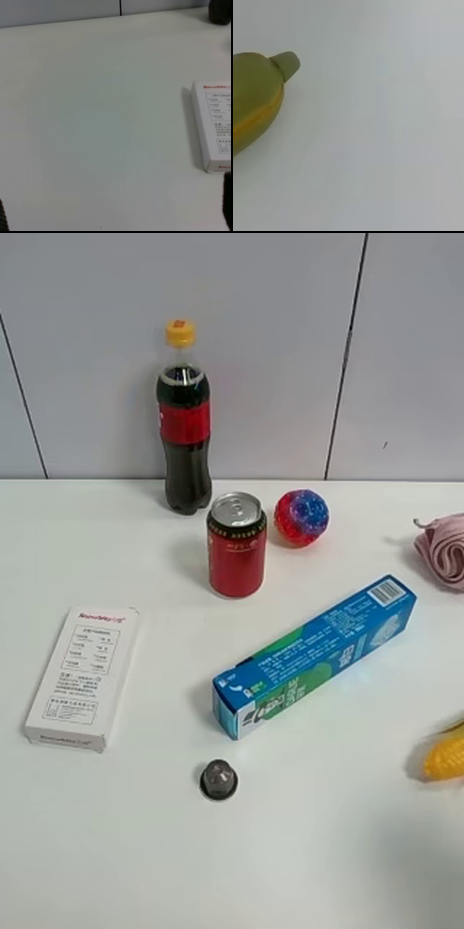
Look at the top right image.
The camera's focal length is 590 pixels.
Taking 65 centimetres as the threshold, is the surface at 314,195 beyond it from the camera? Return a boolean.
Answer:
False
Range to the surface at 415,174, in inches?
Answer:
About 15.0 inches.
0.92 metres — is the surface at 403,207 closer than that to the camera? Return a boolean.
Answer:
True
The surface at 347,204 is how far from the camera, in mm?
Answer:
About 366 millimetres.
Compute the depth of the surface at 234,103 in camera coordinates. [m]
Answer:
About 0.344 metres.
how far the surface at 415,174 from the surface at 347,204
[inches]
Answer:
About 1.9 inches.
